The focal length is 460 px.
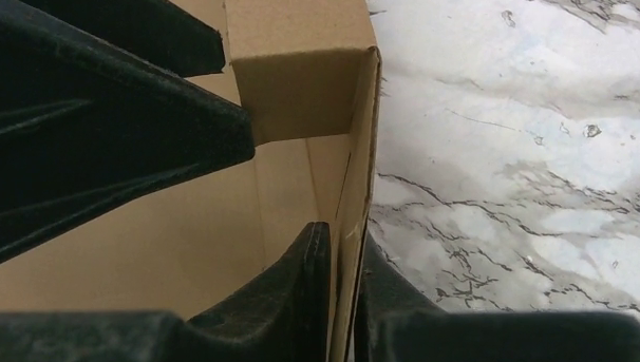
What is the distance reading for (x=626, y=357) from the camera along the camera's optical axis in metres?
0.030

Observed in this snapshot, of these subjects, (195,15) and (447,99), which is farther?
(195,15)

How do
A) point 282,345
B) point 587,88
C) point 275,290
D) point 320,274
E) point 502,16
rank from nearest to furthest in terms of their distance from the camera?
point 282,345 < point 275,290 < point 320,274 < point 587,88 < point 502,16

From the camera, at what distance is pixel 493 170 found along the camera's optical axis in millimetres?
209

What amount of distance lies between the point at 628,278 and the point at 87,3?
0.214 meters

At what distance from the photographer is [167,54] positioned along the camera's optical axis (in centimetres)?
14.3

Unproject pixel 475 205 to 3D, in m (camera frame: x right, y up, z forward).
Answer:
(0.071, -0.011, 0.204)

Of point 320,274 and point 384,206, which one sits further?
point 384,206

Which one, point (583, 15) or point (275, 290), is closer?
point (275, 290)

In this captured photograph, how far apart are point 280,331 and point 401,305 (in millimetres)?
24

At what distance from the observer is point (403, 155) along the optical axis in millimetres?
222

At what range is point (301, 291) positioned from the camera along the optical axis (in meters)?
0.094

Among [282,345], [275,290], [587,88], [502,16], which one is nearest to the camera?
[282,345]

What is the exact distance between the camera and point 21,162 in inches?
3.61

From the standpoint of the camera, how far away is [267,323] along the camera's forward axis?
71 mm

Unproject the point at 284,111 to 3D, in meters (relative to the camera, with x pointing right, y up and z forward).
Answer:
(-0.008, 0.017, 0.111)

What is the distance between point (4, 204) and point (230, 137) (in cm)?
4.6

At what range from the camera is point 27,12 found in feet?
0.266

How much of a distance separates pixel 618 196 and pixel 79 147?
0.670 ft

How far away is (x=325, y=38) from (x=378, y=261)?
5.1cm

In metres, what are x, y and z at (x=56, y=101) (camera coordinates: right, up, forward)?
(-0.048, 0.014, 0.087)

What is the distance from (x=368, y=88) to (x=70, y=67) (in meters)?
0.055

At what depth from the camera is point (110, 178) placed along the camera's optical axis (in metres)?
0.101
